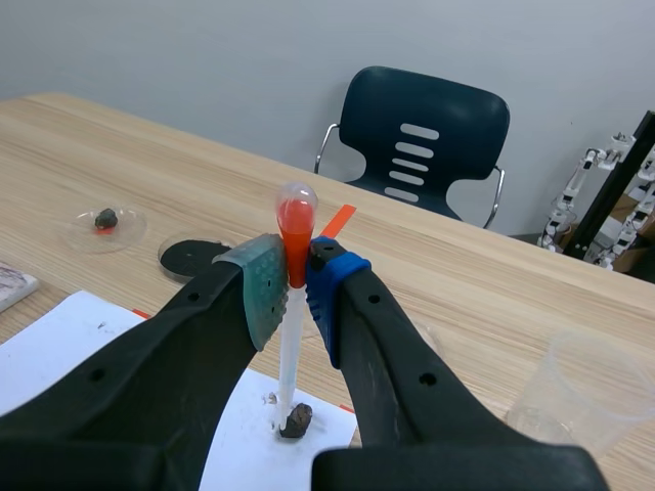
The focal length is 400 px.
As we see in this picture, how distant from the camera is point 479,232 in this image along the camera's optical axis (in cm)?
60.6

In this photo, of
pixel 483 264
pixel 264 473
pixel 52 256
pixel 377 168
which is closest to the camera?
pixel 264 473

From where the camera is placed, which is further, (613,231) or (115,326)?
(613,231)

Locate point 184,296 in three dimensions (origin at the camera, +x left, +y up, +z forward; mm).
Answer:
(31, -11, 84)

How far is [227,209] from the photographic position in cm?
55.7

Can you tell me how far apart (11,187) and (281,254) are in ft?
1.92

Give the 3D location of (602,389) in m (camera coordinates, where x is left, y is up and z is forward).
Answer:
(-0.215, -0.117, 0.317)

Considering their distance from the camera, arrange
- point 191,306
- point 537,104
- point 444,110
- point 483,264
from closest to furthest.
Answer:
point 191,306 → point 483,264 → point 444,110 → point 537,104

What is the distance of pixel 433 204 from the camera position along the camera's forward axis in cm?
124.5

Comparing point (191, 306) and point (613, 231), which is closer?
point (191, 306)

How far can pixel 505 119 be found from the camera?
1.05 m

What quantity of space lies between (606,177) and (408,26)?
1115mm

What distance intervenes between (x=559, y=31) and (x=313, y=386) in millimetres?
1464

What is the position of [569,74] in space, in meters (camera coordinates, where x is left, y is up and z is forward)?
(-0.836, 0.603, 1.403)

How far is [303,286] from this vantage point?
12.3cm

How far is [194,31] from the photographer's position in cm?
108.6

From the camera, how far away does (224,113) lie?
4.083ft

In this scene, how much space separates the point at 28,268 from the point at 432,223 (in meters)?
0.51

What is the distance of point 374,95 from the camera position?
1.11m

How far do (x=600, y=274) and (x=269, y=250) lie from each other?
0.61 meters

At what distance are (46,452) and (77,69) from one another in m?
1.36

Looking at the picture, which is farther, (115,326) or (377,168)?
(377,168)

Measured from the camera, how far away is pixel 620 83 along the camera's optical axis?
4.725 feet
